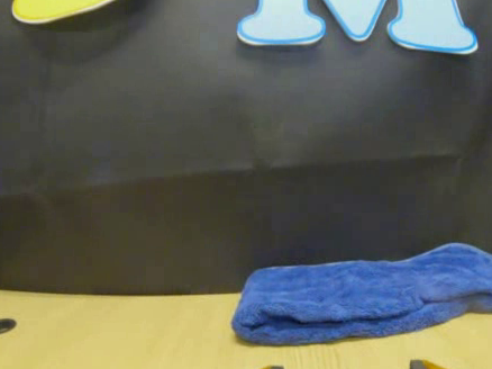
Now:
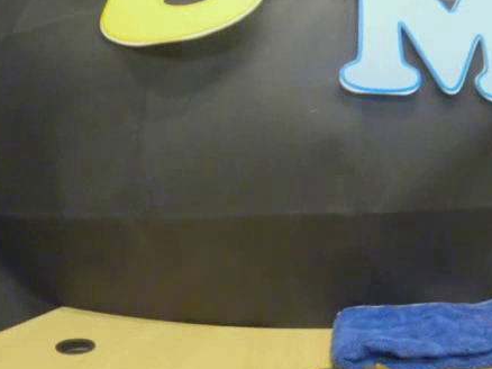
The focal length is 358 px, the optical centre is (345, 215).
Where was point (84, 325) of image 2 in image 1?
[9, 305]
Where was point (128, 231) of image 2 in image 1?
[41, 207]
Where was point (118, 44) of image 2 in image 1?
[26, 23]
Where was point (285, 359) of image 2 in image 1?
[191, 327]
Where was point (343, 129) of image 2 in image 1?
[242, 84]
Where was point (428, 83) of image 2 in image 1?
[334, 31]
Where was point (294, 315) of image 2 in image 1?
[209, 281]
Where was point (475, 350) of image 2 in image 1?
[384, 313]
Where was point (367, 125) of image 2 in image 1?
[269, 78]
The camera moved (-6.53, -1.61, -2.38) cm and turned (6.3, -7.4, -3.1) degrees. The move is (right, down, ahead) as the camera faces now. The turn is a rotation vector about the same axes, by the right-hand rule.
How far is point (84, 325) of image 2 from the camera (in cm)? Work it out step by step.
Same point in image 1: (9, 305)
Lens distortion: too large to triangulate
Depth: about 40.1 cm
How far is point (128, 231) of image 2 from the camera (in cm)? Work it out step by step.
Same point in image 1: (41, 207)
Lens distortion: too large to triangulate
Depth: about 45.3 cm
